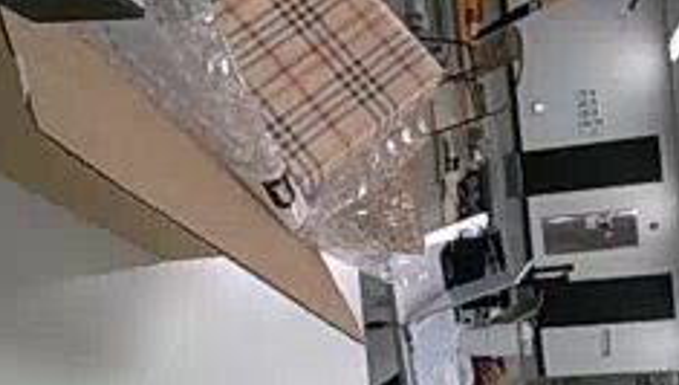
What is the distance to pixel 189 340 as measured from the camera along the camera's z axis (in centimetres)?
44.0

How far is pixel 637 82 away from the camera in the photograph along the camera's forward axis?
28.187 feet

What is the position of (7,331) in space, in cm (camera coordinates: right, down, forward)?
(-15.4, 6.6, 31.8)

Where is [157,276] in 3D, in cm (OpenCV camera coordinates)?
(-11.3, 5.4, 41.7)

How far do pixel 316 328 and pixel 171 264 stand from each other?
223mm

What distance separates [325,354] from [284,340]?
8.5 cm

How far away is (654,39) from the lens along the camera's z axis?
8.508 m

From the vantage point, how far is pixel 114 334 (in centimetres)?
37.8

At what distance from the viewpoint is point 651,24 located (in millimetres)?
8530

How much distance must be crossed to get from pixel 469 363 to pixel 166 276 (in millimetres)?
1364

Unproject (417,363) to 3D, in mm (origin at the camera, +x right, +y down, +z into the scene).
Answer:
(156, 341, 1221)

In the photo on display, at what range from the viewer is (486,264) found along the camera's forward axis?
1.681 meters

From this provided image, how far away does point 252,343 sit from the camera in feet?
1.687

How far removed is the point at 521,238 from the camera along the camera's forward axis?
30.634 feet

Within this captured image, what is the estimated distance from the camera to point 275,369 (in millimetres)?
539
